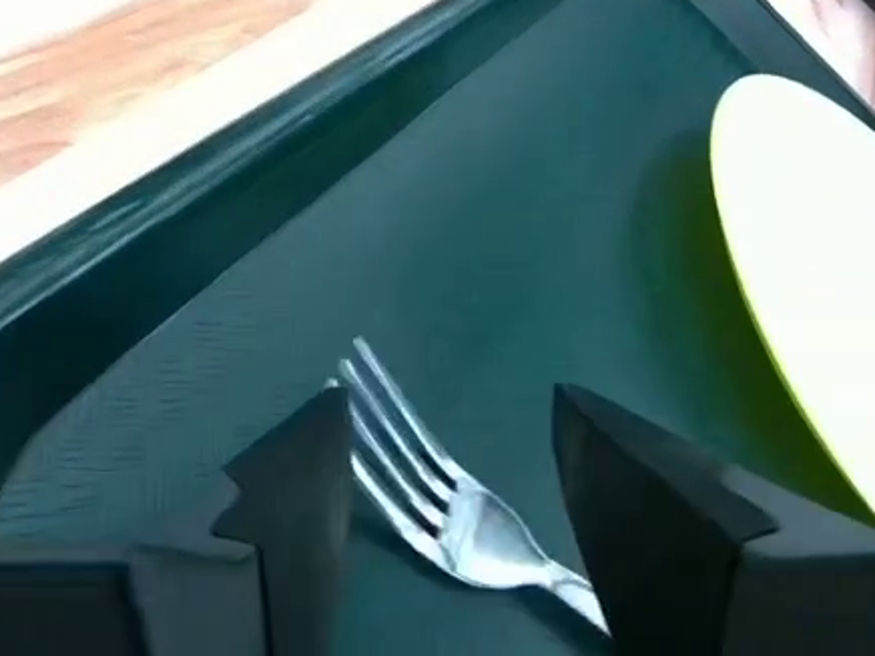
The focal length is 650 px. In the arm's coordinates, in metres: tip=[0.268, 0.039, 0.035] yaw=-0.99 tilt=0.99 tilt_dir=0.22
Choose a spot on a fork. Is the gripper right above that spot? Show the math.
Fork: pixel (454, 522)
Spot straight below the gripper: (350, 475)
Offset right in the image ≈ 0.025 m
Offset up in the image ≈ -0.007 m
Image right, in the arm's axes = (cos(yaw), sin(yaw)) = (cos(-0.99), sin(-0.99)) = (0.549, -0.836)
Image up, in the arm's axes = (-sin(yaw), cos(yaw)) = (0.836, 0.549)
Move = offset right * image right + offset up * image up = 0.025 * (0.549, -0.836) + (-0.007) * (0.836, 0.549) = (0.008, -0.025) m
Target = tip + move = (0.268, 0.039) + (0.008, -0.025) = (0.276, 0.014) m
Distance to move = sqrt(0.008^2 + (-0.025)^2) = 0.026 m
Lined up (within 0.02 m)? 0.026 >= 0.02, so no
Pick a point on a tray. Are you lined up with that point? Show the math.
Tray: pixel (450, 207)
Spot straight below the gripper: (350, 475)
Offset right in the image ≈ 0.028 m
Offset up in the image ≈ 0.083 m
Image right, in the arm's axes = (cos(yaw), sin(yaw)) = (cos(-0.99), sin(-0.99)) = (0.549, -0.836)
Image up, in the arm's axes = (-sin(yaw), cos(yaw)) = (0.836, 0.549)
Move = offset right * image right + offset up * image up = 0.028 * (0.549, -0.836) + 0.083 * (0.836, 0.549) = (0.085, 0.022) m
Target = tip + move = (0.268, 0.039) + (0.085, 0.022) = (0.353, 0.061) m
Distance to move = sqrt(0.085^2 + 0.022^2) = 0.088 m
Lined up (within 0.02 m)? 0.088 >= 0.02, so no
